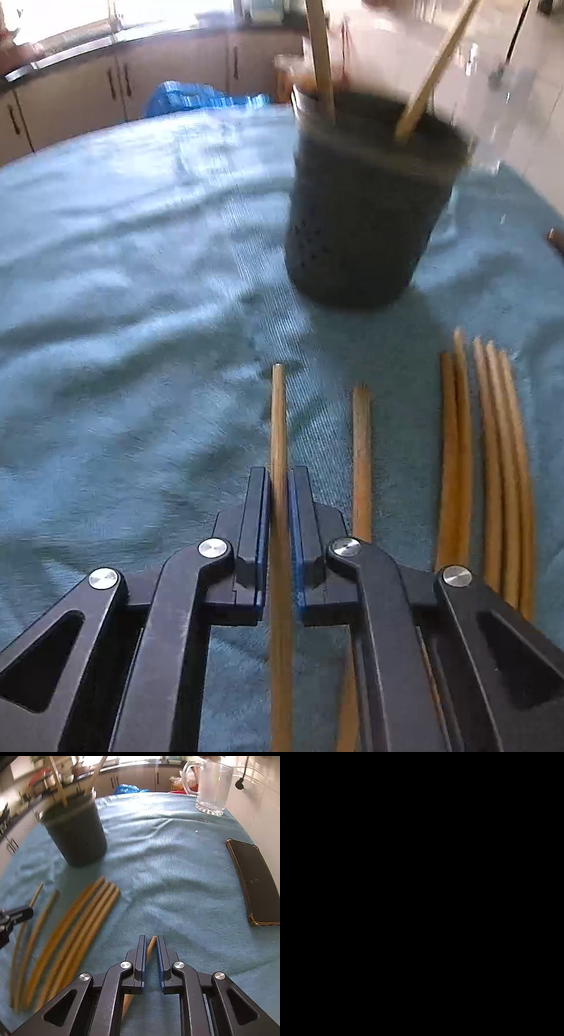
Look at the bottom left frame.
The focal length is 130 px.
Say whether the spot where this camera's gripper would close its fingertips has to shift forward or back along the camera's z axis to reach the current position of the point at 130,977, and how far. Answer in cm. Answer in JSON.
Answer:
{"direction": "back", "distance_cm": 6.2}

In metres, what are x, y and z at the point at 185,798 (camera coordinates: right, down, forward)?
(0.128, -0.299, 0.303)

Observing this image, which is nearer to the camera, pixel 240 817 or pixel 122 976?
pixel 122 976

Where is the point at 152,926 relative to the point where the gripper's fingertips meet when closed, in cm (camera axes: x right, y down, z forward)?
(0.3, -1.4, 0.9)

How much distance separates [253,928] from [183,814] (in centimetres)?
26.1

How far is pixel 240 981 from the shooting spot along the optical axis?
0.293ft

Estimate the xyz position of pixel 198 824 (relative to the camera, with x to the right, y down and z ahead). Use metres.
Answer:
(0.116, -0.149, 0.221)

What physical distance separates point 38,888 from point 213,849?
299 millimetres

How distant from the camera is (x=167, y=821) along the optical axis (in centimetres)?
22.4

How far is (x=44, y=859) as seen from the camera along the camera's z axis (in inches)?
8.76

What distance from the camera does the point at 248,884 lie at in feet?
0.454

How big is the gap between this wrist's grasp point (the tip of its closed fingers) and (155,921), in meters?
0.023

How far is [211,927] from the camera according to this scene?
0.414ft

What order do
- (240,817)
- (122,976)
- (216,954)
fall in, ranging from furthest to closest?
(240,817) → (216,954) → (122,976)

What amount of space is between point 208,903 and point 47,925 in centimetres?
21.1

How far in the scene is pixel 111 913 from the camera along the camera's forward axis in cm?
14.6

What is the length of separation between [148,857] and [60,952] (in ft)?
0.552

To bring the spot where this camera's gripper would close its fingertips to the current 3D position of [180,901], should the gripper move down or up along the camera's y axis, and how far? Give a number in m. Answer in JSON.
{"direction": "up", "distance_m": 0.040}

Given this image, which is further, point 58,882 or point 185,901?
point 58,882

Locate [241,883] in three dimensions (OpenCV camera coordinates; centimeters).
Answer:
(14.2, -2.0, 14.5)

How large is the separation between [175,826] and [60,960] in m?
0.276

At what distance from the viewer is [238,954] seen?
10.5 cm

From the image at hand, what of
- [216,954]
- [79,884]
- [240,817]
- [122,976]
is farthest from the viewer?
[240,817]

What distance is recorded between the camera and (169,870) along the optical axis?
167 millimetres

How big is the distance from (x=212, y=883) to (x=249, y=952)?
10.0 centimetres

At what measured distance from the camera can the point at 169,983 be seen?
58 mm
